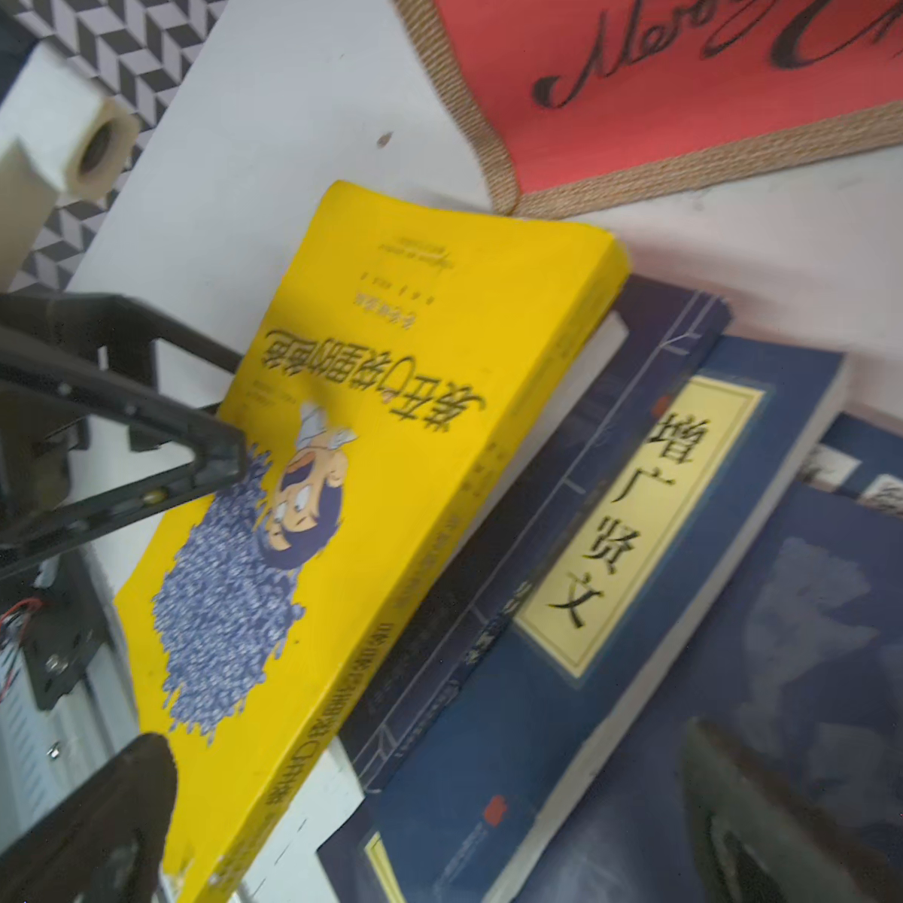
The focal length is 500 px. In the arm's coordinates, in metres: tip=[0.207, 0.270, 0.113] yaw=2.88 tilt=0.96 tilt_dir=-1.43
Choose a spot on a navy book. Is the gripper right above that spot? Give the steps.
Navy book: pixel (674, 317)
Where the gripper would land: (501, 732)
Error right in the picture ≈ 0.067 m
Error up in the picture ≈ 0.110 m
Picture right, in the arm's axes = (cos(yaw), sin(yaw)) = (cos(2.88), sin(2.88)) = (-0.966, 0.259)
Picture up, in the arm's axes = (-sin(yaw), cos(yaw)) = (-0.259, -0.966)
Move = error right · picture right + error up · picture up = 0.067 · (-0.966, 0.259) + 0.110 · (-0.259, -0.966) = (-0.093, -0.089) m
New position = tip + move = (0.207, 0.270) + (-0.093, -0.089) = (0.114, 0.181) m
Length of the move = √((-0.093)² + (-0.089)²) = 0.129 m
Lined up (within 0.02 m)? 0.129 ≥ 0.02, so no
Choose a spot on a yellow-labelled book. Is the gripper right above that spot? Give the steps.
Yellow-labelled book: pixel (433, 314)
Where the gripper would land: (501, 732)
Error right in the picture ≈ -0.001 m
Error up in the picture ≈ 0.117 m
Picture right, in the arm's axes = (cos(yaw), sin(yaw)) = (cos(2.88), sin(2.88)) = (-0.966, 0.259)
Picture up, in the arm's axes = (-sin(yaw), cos(yaw)) = (-0.259, -0.966)
Move = error right · picture right + error up · picture up = -0.001 · (-0.966, 0.259) + 0.117 · (-0.259, -0.966) = (-0.029, -0.113) m
New position = tip + move = (0.207, 0.270) + (-0.029, -0.113) = (0.178, 0.157) m
Length of the move = √((-0.029)² + (-0.113)²) = 0.117 m
Lined up (within 0.02 m)? 0.117 ≥ 0.02, so no
